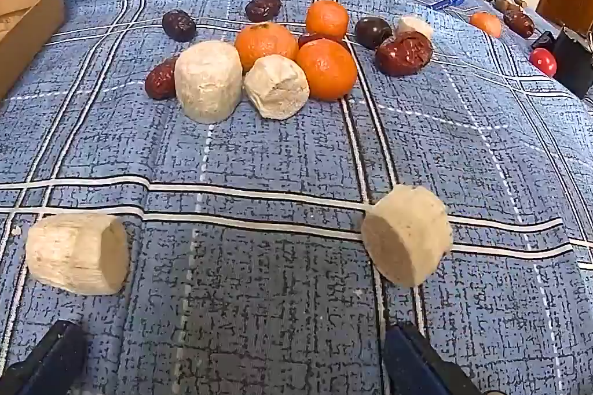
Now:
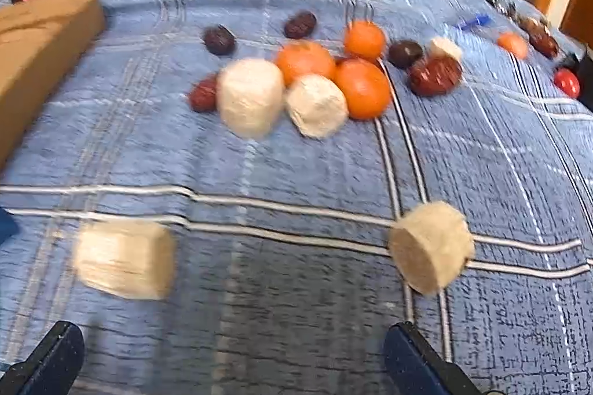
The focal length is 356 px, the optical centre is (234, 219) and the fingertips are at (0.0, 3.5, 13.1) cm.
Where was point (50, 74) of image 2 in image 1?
[10, 69]
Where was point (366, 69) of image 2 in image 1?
[330, 48]
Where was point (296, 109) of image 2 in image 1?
[255, 90]
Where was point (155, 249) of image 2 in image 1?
[108, 242]
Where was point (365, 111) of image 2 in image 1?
[329, 91]
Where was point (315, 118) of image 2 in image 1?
[276, 100]
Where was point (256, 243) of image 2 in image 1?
[215, 231]
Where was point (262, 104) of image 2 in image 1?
[219, 87]
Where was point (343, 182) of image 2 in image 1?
[306, 164]
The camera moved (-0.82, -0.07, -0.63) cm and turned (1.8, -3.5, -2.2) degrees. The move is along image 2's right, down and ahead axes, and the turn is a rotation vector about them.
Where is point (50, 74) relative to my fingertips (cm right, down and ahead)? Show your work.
Same point in image 1: (10, 69)
Lens distortion: too large to triangulate
Estimated depth: about 19.8 cm
Right of the camera: about -12.1 cm
Down from the camera: about -9.5 cm
Offset = (right, down, depth) - fingertips = (-12.1, -9.5, 19.8) - (0.0, 3.5, 13.1) = (-12.1, -13.0, 6.7) cm
Would closing now pinch that exact spot? no
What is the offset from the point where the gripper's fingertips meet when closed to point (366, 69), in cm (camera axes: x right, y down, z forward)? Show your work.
Same point in image 1: (330, 48)
Lens distortion: too large to triangulate
Estimated depth: about 16.8 cm
Right of the camera: about 7.0 cm
Down from the camera: about -8.0 cm
Offset = (right, down, depth) - fingertips = (7.0, -8.0, 16.8) - (0.0, 3.5, 13.1) = (7.0, -11.5, 3.7) cm
Would closing now pinch that exact spot? no
